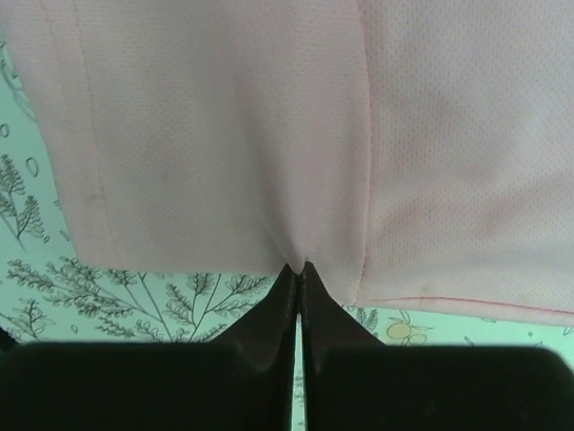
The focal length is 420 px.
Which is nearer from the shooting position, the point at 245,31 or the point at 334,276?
the point at 245,31

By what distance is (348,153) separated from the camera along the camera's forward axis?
0.126 m

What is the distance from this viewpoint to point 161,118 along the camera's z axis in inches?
4.77

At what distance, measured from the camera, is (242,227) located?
14.4 cm

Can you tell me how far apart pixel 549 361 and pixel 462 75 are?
0.311 feet

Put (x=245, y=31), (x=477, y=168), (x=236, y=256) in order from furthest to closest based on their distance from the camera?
(x=236, y=256)
(x=477, y=168)
(x=245, y=31)

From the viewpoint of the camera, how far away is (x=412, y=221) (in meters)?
0.137

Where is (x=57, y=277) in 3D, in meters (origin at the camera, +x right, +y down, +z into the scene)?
(-0.091, 0.025, 0.167)

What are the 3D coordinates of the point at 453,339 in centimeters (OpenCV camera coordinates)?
(7.4, 5.5, 18.0)

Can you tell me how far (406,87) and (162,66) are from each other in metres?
0.066

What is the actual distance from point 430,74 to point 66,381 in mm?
107

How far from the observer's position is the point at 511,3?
0.322 ft

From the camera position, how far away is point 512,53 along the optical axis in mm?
105

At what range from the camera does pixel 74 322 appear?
0.186 m

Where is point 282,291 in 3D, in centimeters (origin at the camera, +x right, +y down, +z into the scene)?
(-0.1, 2.1, 11.3)

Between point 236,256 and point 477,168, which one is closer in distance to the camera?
point 477,168

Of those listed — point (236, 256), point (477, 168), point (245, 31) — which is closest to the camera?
point (245, 31)

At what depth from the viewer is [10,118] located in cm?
12.4

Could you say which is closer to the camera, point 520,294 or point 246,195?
point 246,195

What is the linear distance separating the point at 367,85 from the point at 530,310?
0.118 metres

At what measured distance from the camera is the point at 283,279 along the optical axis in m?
0.124

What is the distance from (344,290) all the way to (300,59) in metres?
0.087

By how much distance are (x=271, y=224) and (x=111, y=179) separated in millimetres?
53
